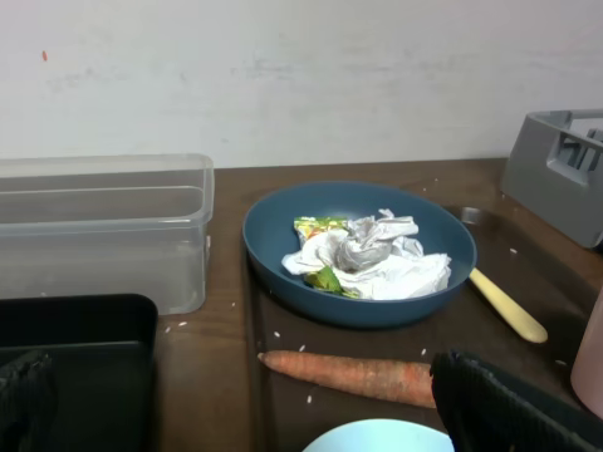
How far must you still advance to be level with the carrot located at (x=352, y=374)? ~12.6 cm
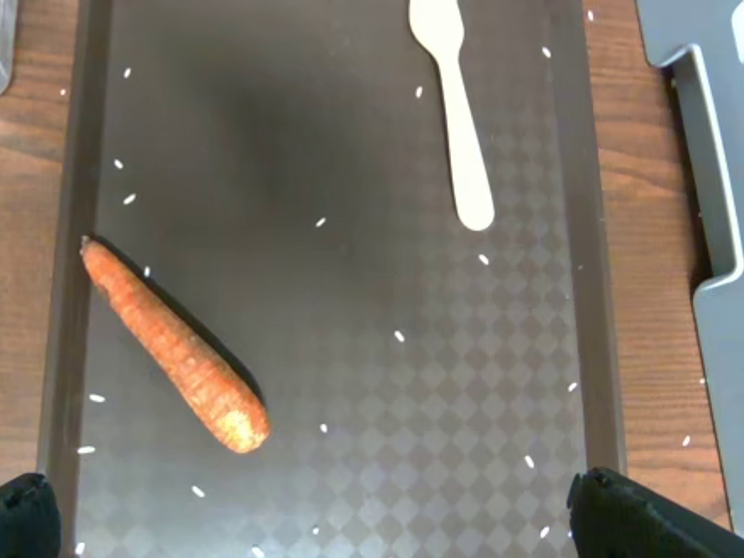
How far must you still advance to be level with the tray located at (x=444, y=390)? ~17.9 cm
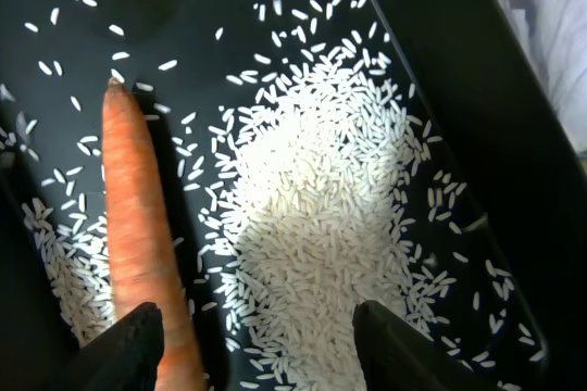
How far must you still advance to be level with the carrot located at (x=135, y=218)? ~3.0 cm
